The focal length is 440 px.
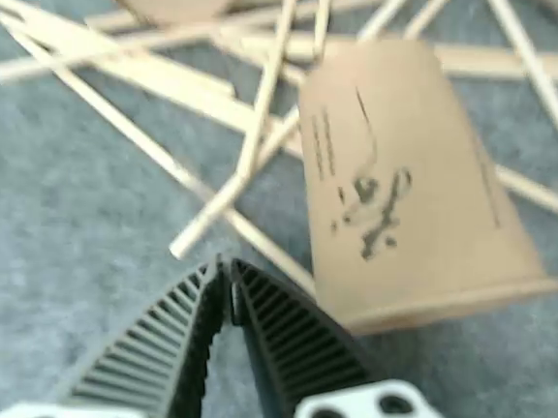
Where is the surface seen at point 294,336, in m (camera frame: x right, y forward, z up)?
(0.003, 0.096, -0.028)

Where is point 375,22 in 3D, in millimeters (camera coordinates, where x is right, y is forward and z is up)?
(40, 187, 78)

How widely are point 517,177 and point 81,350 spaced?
179mm

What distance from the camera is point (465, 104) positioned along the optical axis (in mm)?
187

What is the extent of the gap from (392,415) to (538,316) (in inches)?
5.01

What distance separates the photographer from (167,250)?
0.162 m

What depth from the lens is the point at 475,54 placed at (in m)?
0.191

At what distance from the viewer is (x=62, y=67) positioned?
0.172 metres

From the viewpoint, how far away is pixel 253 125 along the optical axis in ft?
0.570

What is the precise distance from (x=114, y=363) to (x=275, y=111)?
119 mm

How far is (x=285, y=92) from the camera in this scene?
18.2cm

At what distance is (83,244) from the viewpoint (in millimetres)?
160

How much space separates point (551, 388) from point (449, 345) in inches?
1.66

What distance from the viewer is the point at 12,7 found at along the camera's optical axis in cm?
18.1

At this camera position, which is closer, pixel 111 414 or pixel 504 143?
pixel 111 414

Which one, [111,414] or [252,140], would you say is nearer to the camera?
[111,414]

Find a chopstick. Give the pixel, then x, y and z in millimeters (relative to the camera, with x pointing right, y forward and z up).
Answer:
(252, 144), at (-10, 172, 25)
